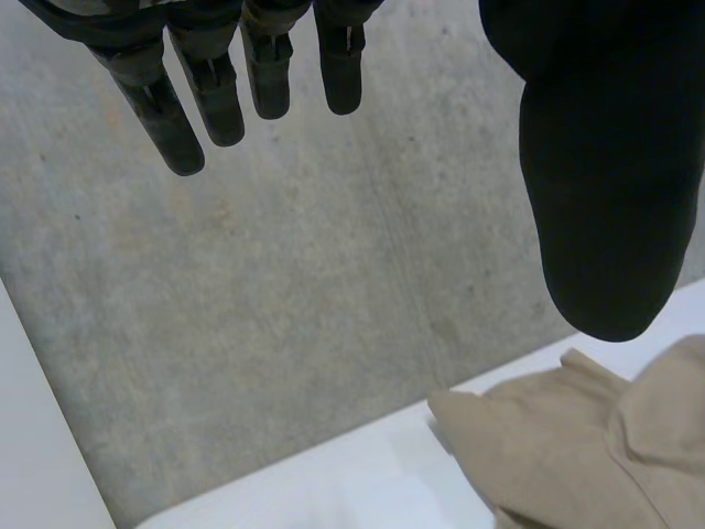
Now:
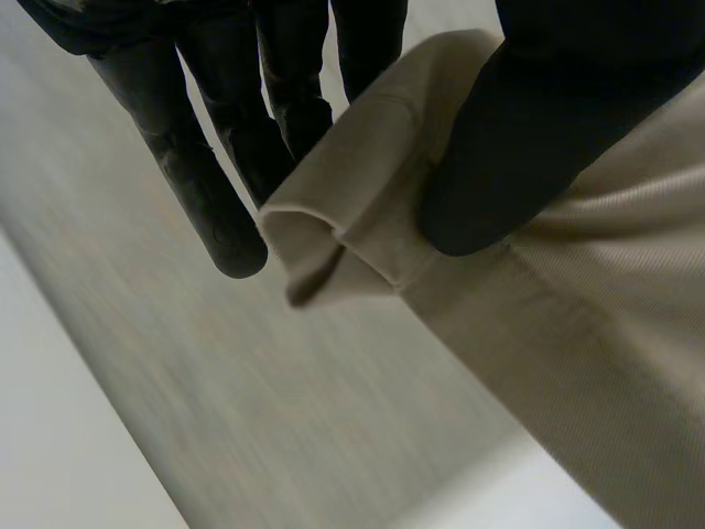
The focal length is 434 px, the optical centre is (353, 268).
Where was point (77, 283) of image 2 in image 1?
[13, 186]
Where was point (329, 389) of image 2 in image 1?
[248, 352]
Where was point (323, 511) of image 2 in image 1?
[213, 459]
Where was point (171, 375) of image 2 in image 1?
[95, 303]
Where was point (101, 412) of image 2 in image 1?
[12, 324]
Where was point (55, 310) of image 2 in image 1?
out of view
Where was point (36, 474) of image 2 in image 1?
out of view
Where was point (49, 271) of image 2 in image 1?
out of view
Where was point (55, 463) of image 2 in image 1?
out of view
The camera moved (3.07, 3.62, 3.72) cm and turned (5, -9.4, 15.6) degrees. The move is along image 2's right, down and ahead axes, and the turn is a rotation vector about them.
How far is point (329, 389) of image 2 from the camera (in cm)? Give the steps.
In image 1: (248, 352)
Lens distortion: small
Corrected for the turn = (248, 352) rotated by (-5, 9.4, -15.6) degrees = (350, 405)
Parallax in x = 350 − 329 = 21 px
Pixels from centre = 350 − 353 = -3 px
Depth = (focal length × move right − pixels from centre × move ahead) ÷ parallax = (434 × 3.07 − (-3) × 3.72) ÷ 21 = (1332.38 − (-11.16)) ÷ 21 = 1343.54 ÷ 21 = 64.0 cm
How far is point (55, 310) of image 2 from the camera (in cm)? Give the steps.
In image 1: out of view, so can't triangulate
Depth ≈ 64.1 cm
